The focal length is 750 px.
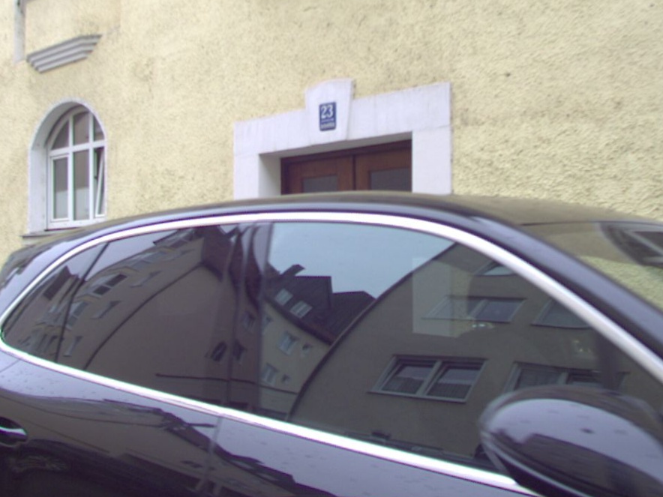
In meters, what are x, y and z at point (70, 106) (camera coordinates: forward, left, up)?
(9.54, 3.38, 1.78)

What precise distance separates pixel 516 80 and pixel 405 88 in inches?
39.4

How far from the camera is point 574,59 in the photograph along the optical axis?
538 cm

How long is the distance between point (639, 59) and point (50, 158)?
7658 millimetres

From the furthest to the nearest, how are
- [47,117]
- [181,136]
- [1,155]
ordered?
[1,155] > [47,117] > [181,136]

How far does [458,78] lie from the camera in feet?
19.3

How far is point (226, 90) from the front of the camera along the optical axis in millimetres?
7535

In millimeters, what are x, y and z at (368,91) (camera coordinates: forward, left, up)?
(6444, -314, 1313)

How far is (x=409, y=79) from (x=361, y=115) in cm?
52

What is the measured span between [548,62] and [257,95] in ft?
9.50

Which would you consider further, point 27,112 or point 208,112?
point 27,112

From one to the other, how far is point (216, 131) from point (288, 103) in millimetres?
999

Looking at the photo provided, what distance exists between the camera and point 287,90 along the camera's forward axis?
7010 mm

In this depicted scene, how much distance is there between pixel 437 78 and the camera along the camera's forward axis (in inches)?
237

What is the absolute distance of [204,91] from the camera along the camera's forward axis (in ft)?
25.5

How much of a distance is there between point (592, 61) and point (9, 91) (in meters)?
8.08

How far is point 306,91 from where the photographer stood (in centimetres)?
682

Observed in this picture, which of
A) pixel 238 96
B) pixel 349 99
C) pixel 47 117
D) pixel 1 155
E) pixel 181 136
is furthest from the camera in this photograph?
pixel 1 155

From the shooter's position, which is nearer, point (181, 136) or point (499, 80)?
point (499, 80)

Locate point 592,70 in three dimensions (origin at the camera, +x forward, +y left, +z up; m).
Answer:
(5.23, -1.79, 1.19)

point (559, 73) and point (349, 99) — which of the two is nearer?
point (559, 73)

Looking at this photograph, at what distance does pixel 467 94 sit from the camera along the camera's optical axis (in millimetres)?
5838

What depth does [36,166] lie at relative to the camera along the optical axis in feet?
32.6
